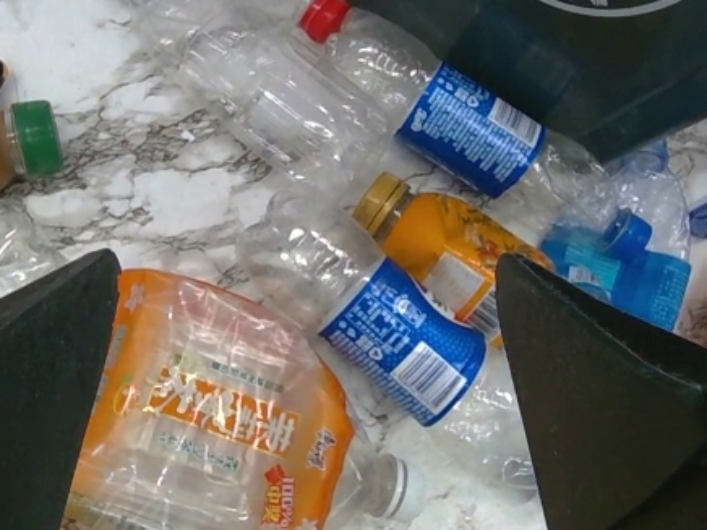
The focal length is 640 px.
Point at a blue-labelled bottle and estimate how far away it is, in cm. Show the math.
Pixel: (313, 260)
Edge pixels: (372, 378), (435, 304)
Size in the image = sqrt((435 - 372)^2 + (378 - 304)^2) = 97 px
Actual size ≈ 5.1 cm
Depth = focal length * actual size / size in the image = 640 * 5.1 / 97 = 33.6 cm
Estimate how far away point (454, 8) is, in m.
0.377
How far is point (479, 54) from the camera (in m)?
0.397
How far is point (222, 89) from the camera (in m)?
0.398
